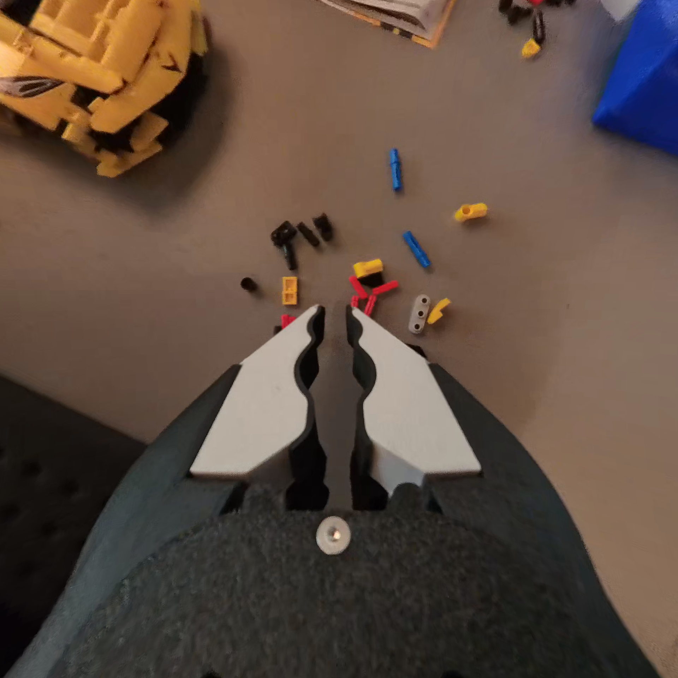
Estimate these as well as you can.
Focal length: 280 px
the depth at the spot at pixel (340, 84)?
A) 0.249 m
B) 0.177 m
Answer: B
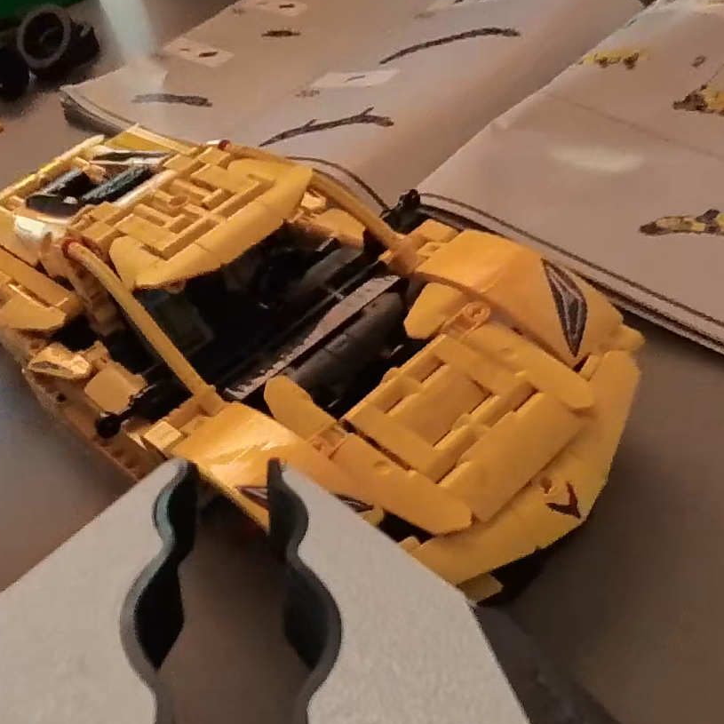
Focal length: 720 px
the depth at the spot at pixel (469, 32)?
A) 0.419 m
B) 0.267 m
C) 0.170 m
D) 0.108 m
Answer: A
